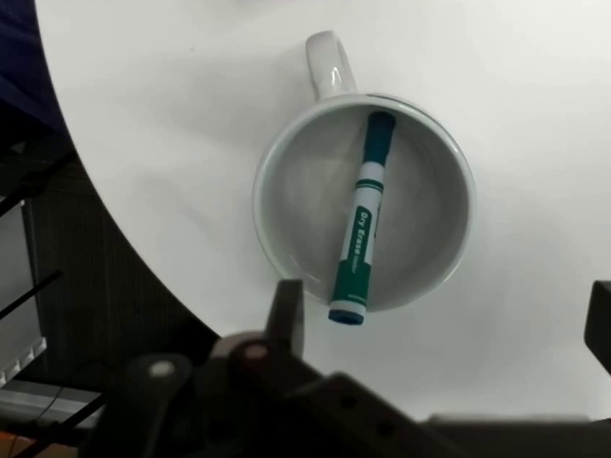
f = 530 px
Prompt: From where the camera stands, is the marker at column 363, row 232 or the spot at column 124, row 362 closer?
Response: Looks like the marker at column 363, row 232.

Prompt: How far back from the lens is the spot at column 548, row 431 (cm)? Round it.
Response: 9 cm.

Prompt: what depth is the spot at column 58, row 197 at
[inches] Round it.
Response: Close to 51 in.

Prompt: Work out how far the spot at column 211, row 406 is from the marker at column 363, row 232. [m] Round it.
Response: That's roughly 0.19 m.

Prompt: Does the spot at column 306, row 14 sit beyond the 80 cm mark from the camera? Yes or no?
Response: no

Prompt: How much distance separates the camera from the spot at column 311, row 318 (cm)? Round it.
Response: The camera is 41 cm from the spot at column 311, row 318.

